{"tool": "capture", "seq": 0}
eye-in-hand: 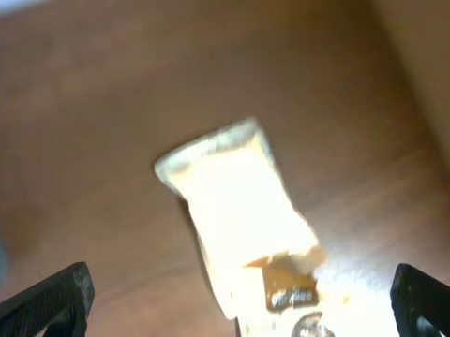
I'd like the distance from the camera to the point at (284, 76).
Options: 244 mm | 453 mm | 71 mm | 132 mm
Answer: 453 mm
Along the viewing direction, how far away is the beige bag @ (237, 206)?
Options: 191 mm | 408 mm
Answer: 408 mm
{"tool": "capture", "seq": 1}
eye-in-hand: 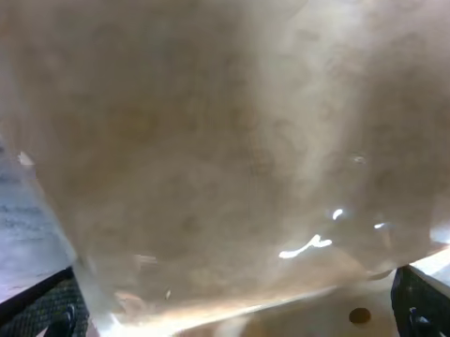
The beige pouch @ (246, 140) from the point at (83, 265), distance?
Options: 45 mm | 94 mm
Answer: 45 mm
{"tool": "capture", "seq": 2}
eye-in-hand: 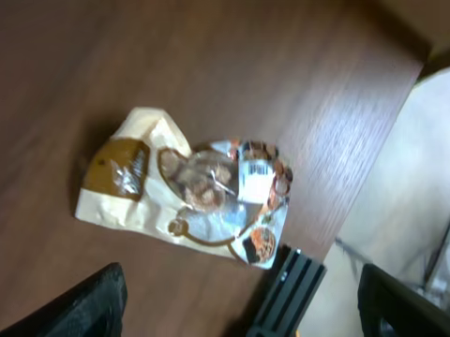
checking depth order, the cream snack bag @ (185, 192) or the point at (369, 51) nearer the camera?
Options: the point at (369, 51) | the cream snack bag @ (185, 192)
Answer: the cream snack bag @ (185, 192)
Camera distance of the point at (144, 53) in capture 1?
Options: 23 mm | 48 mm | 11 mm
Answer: 48 mm
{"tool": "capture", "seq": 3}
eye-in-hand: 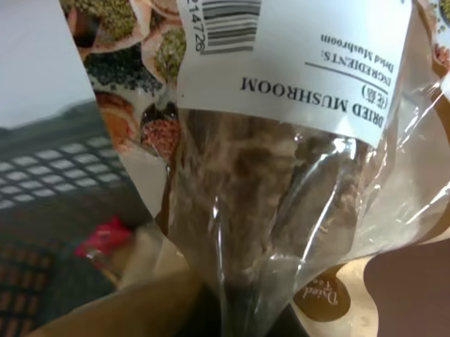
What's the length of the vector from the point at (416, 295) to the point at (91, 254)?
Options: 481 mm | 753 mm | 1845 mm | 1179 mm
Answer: 481 mm
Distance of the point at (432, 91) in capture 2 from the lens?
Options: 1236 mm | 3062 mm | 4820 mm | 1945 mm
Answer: 1236 mm
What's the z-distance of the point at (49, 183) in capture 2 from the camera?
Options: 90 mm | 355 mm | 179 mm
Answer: 355 mm
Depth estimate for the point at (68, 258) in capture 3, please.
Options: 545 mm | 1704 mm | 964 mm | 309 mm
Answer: 545 mm
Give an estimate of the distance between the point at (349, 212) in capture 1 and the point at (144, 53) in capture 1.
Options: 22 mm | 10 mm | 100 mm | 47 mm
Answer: 47 mm
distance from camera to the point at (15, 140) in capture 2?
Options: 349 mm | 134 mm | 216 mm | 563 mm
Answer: 349 mm
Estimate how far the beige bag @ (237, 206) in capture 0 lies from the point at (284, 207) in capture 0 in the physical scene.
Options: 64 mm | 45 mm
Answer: 64 mm
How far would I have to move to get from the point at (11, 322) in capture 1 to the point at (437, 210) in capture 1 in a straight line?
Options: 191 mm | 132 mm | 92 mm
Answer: 92 mm
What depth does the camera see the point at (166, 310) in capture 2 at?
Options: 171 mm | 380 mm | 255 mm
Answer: 380 mm
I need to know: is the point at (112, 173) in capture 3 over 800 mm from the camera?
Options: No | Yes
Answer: No
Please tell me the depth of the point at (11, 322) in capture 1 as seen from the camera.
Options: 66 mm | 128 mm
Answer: 66 mm
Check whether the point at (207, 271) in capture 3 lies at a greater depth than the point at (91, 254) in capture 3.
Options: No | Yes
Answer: No
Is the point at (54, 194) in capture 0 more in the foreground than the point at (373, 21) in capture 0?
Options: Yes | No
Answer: Yes
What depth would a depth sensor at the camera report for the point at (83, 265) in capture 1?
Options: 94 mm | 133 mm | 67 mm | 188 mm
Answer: 67 mm
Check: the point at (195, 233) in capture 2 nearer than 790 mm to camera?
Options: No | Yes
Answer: Yes
